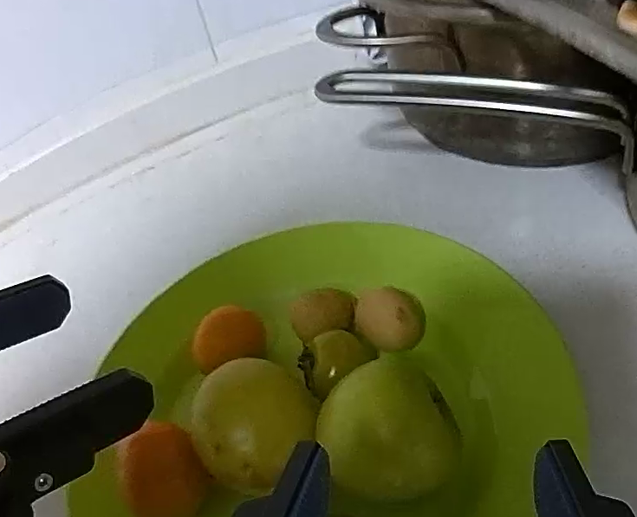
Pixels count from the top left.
1. Could you check which is nearer to the camera, the lime green plate at x=510, y=345 or the big fruits at x=250, y=423?
the big fruits
2. What is the distance between the lime green plate at x=510, y=345 and the spot at pixel x=134, y=472, measured point to point (inches)?
6.1in
3. Quick one: the spot at pixel x=134, y=472 or the spot at pixel x=39, y=468, which is farther out from the camera?
the spot at pixel x=134, y=472
